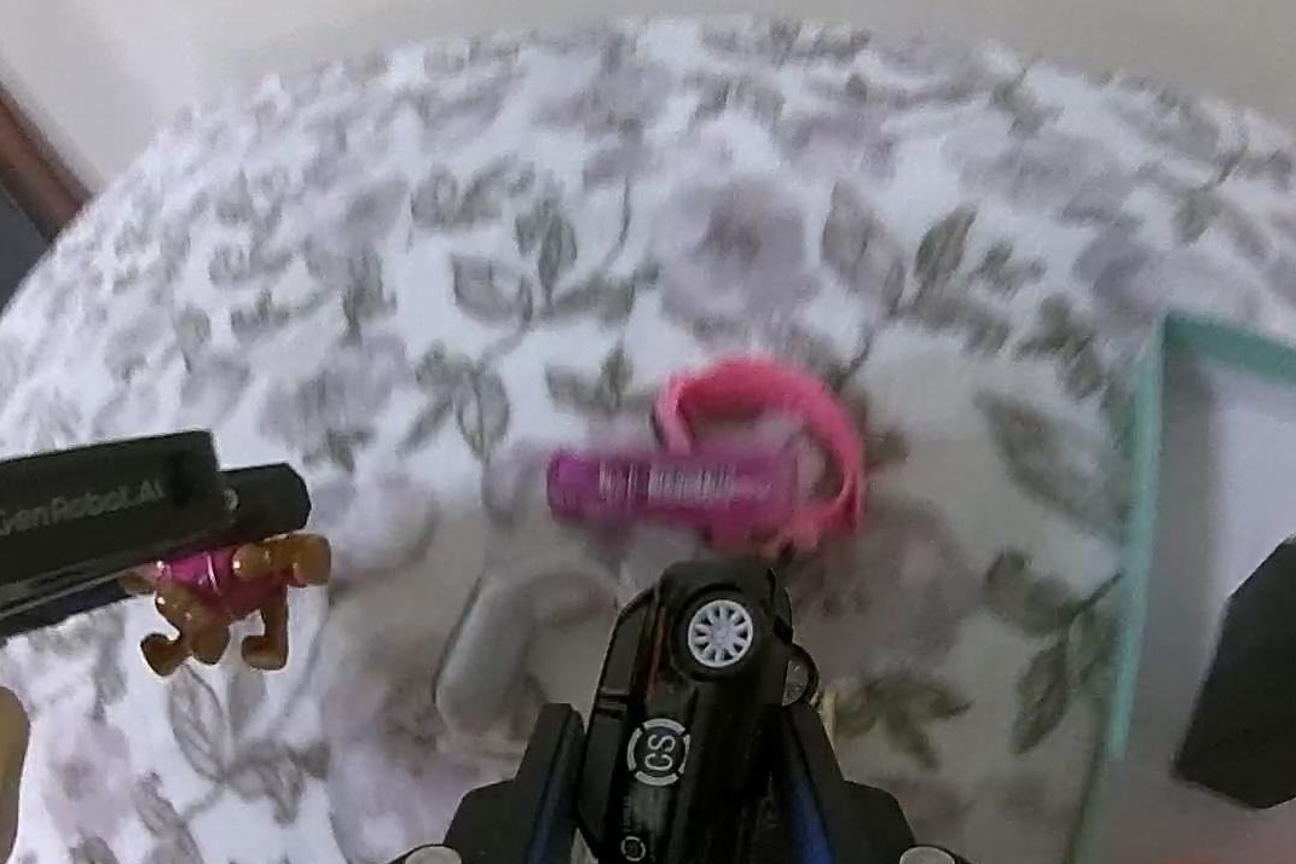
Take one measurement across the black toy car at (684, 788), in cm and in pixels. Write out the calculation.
Physical size ≈ 2.8 cm
Edges: (582, 774), (768, 800)
Apparent size = √((768 − 582)² + (800 − 774)²) = 188 px
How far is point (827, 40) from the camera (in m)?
0.311
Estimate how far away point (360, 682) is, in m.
0.211
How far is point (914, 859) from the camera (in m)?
0.078
